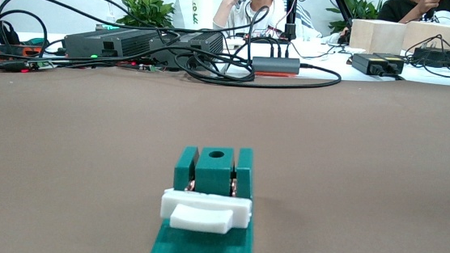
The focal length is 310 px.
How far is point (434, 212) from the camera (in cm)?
21.8
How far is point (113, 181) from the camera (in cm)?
24.1
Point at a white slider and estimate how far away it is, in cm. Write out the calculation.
Location: (192, 210)
Edges: (161, 207), (250, 218)
Span in pixels = sqrt((250 - 161)^2 + (218 - 207)^2) = 90 px
Actual span: about 3.8 cm
Distance = focal length * actual span / span in pixels = 310 * 3.8 / 90 = 13.1 cm
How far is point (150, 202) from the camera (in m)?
0.218
